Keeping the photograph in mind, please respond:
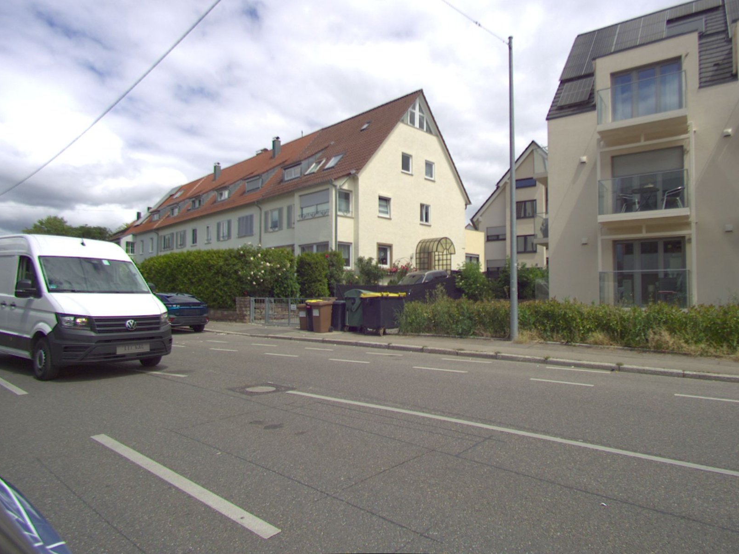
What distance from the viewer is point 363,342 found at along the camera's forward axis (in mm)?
13189

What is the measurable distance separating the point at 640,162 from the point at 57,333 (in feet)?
53.2

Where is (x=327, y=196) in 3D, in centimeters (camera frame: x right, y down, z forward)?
(-234, -435, 2583)

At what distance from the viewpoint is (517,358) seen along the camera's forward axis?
10173 mm

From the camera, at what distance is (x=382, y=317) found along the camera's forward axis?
14358 millimetres

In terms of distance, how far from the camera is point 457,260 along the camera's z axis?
32.5 meters

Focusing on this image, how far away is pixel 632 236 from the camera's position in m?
13.9

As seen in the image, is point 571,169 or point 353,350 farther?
point 571,169

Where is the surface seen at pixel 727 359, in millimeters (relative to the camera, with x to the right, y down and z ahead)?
(7351, 1654, 9255)

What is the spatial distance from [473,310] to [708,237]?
7380 mm

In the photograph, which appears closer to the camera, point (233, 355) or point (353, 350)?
point (233, 355)

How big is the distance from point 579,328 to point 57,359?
1116cm

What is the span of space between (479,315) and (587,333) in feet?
9.47

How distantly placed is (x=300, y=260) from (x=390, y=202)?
7.51m

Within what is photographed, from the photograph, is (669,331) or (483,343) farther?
(483,343)

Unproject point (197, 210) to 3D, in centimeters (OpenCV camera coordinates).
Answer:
(-1565, -587, 4240)

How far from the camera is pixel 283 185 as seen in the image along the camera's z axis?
106 ft

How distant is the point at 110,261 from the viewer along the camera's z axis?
990 cm

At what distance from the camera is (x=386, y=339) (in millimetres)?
13507

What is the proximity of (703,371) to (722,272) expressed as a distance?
6.77 metres

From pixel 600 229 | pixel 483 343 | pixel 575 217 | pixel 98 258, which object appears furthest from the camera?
pixel 575 217

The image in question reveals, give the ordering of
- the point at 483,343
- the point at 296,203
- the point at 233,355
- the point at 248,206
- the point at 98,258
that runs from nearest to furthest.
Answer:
1. the point at 98,258
2. the point at 233,355
3. the point at 483,343
4. the point at 296,203
5. the point at 248,206

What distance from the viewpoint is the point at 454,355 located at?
11104 millimetres
